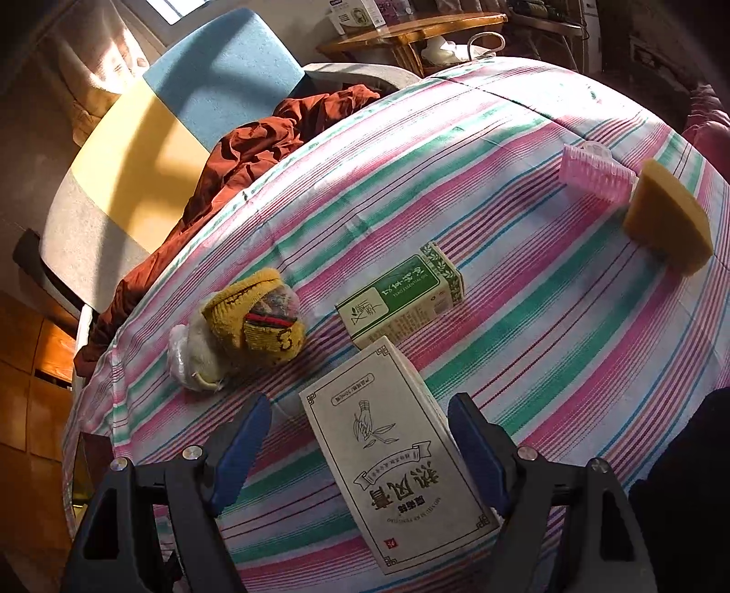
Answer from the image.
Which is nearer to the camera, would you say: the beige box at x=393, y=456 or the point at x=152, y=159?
The beige box at x=393, y=456

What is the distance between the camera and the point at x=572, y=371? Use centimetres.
12.4 cm

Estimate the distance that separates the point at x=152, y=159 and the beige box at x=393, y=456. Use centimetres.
93.6 cm

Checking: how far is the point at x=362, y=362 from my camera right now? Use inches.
4.9 in

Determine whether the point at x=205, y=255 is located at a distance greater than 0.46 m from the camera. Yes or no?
No

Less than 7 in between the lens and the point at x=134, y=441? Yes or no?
No

